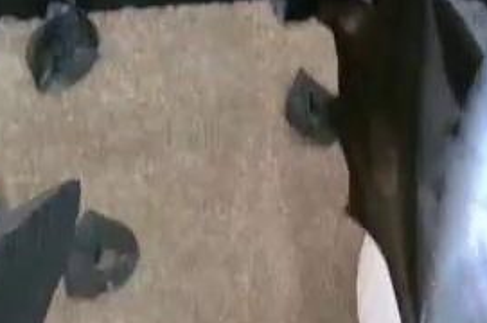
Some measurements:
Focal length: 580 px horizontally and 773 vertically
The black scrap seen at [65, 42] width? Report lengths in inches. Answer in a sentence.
The width of the black scrap seen at [65, 42] is 3 in.
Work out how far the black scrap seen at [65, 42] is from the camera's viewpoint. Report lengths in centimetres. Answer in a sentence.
Along the camera's viewing axis, the black scrap seen at [65, 42] is 58 cm out.
